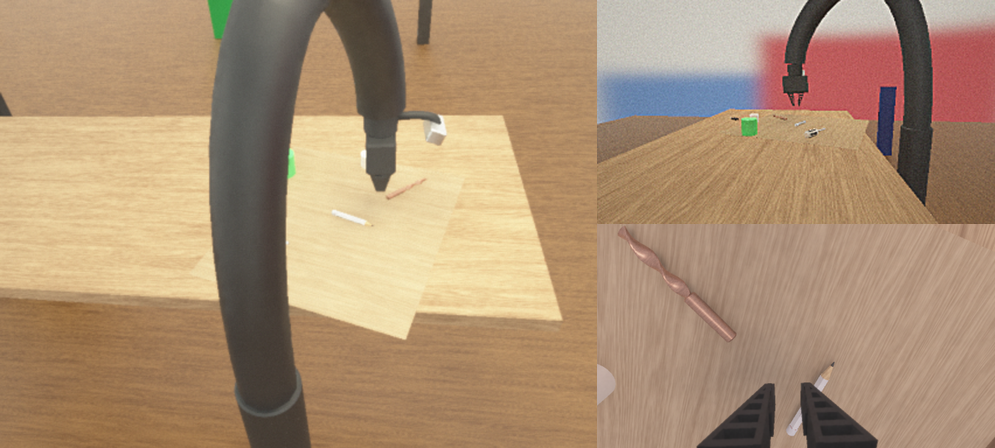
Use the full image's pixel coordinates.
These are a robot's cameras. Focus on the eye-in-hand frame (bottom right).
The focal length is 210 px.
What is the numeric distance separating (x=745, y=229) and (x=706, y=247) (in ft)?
0.095

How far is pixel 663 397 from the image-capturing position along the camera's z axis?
0.187 meters

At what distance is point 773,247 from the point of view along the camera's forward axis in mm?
148

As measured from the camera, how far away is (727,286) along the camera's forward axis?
15.5cm

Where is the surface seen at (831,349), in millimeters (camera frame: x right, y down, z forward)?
(30, 12, 182)

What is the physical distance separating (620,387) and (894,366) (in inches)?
9.38

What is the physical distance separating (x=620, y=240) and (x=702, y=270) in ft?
0.172

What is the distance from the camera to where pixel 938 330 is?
18.4 cm

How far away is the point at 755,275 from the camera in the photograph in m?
0.154

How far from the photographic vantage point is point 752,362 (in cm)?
18.1

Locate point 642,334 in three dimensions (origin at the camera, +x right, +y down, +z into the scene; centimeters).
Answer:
(-11.8, -0.1, 16.3)

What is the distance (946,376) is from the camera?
0.668 ft

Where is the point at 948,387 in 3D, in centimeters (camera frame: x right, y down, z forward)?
(14.8, 5.0, 20.9)

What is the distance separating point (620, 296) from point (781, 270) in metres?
0.116

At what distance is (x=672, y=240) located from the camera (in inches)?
5.55

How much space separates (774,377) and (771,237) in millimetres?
112

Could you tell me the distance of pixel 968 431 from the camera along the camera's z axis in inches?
9.25

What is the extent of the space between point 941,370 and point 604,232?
284 mm
